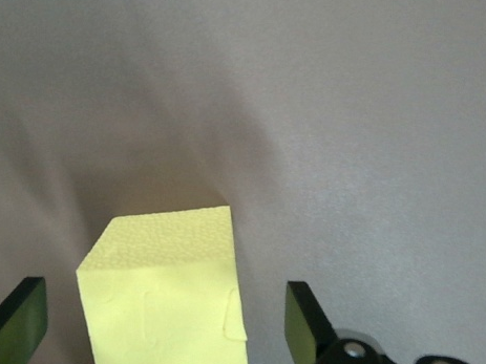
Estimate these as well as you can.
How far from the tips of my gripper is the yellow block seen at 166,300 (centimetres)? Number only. 1.5
